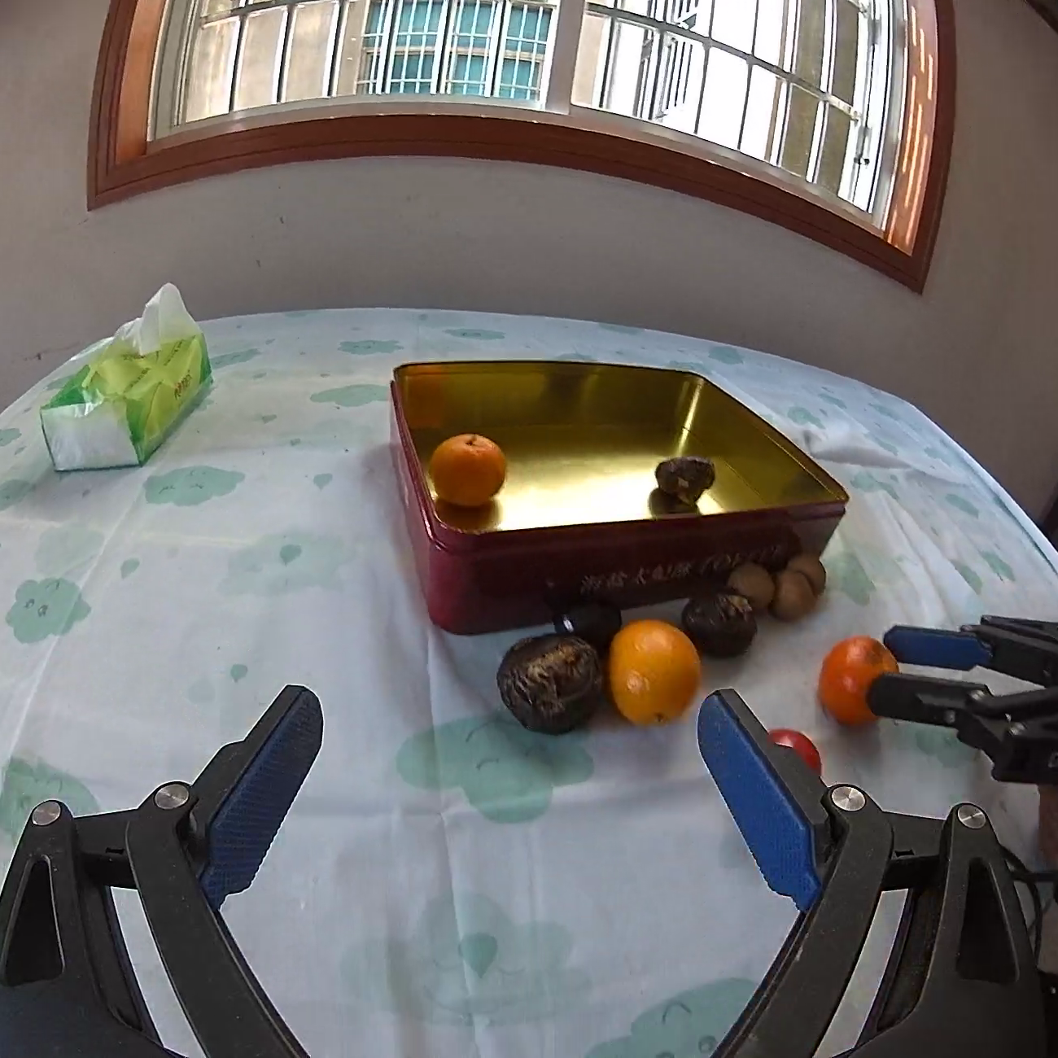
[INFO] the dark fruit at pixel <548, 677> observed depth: 6.5 in
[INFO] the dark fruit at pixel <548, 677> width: 1.4 in
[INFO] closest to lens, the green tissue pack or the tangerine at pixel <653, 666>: The tangerine
